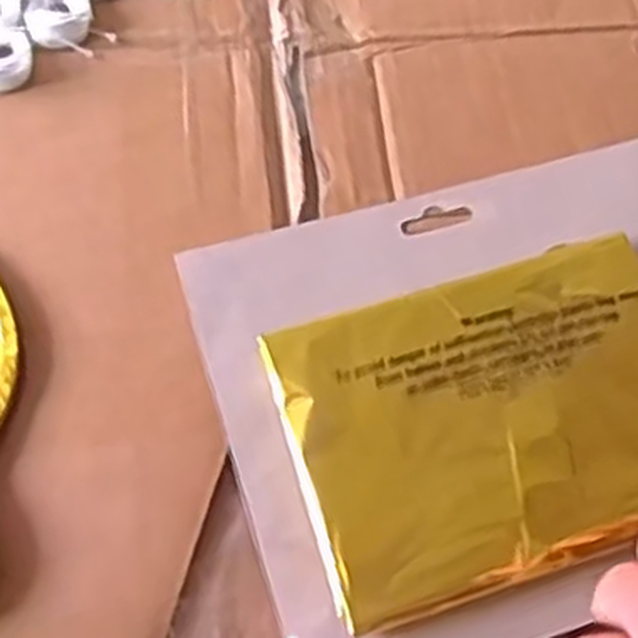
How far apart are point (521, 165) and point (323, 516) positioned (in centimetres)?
16.4

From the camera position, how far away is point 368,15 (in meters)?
0.448

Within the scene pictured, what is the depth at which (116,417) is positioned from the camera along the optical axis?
36.9 cm

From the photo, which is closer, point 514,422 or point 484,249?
point 514,422

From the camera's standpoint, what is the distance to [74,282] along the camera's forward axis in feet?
1.271

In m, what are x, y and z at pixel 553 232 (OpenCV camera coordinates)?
(0.090, -0.033, 0.402)

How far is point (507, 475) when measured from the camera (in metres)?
0.348

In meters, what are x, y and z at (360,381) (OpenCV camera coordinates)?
(0.014, 0.021, 0.365)

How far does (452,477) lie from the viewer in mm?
349

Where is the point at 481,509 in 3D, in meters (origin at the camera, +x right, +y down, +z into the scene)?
(0.052, 0.060, 0.343)

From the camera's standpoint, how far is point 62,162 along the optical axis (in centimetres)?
41.3

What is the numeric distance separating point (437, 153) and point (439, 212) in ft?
0.093

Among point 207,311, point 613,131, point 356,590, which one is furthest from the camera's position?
point 613,131

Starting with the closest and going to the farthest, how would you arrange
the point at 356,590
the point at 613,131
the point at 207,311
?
1. the point at 356,590
2. the point at 207,311
3. the point at 613,131

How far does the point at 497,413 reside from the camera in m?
0.358

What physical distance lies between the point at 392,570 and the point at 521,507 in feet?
0.151

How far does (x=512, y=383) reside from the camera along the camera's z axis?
1.190ft

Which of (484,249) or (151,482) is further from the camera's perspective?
(484,249)

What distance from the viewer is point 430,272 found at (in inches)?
15.60

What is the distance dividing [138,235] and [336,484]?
0.397ft

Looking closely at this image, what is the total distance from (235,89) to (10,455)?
16.7 cm

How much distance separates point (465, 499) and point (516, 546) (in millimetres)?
21

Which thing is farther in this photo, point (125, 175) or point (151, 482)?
point (125, 175)
